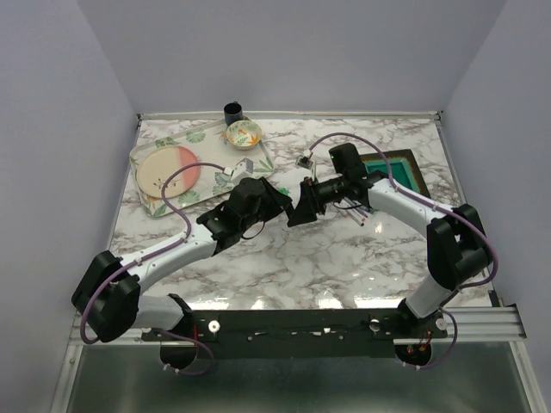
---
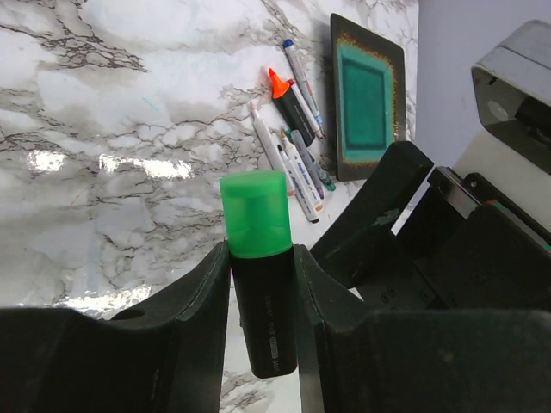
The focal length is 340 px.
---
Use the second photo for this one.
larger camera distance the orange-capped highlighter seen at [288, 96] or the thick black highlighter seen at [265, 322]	orange-capped highlighter
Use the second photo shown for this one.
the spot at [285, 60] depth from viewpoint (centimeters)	38.2
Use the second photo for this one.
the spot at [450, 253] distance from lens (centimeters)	15.0
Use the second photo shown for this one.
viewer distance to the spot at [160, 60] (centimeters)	27.4
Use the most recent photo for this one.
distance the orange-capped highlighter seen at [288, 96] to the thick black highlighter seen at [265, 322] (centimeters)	27.7
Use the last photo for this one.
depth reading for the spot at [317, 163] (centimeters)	42.1
